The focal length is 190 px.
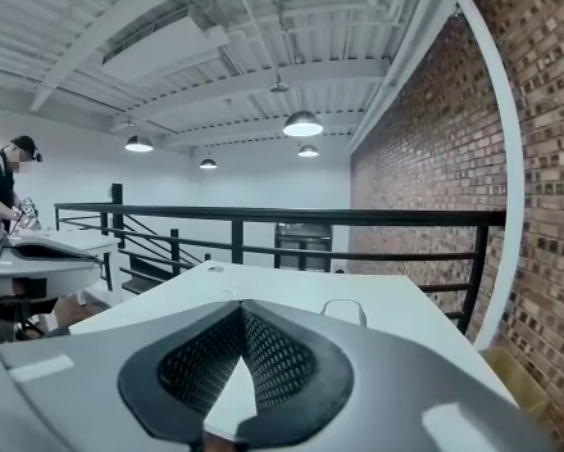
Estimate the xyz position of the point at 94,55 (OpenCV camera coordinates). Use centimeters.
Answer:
(-231.6, -219.0, 116.3)

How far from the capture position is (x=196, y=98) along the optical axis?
2.60m

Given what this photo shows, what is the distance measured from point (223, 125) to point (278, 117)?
1.50 metres

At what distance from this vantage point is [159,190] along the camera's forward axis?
497.3 cm

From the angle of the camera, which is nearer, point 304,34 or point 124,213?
point 124,213

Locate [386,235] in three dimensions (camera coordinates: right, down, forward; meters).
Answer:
(1.655, 0.171, 2.996)

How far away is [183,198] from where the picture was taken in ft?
19.76

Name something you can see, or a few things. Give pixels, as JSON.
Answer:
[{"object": "person", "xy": [1, 184]}]

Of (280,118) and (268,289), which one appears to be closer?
(268,289)

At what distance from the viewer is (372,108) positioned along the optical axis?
282.7 cm

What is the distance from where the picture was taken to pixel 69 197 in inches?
96.67

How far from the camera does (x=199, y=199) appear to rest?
647.4 cm

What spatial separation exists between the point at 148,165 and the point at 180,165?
4.559ft

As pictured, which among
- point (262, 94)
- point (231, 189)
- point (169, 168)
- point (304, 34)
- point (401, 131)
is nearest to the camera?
point (304, 34)

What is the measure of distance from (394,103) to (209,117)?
385.8cm

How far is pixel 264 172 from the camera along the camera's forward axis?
6.11 m

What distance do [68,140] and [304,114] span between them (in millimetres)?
4539

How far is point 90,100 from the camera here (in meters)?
2.07
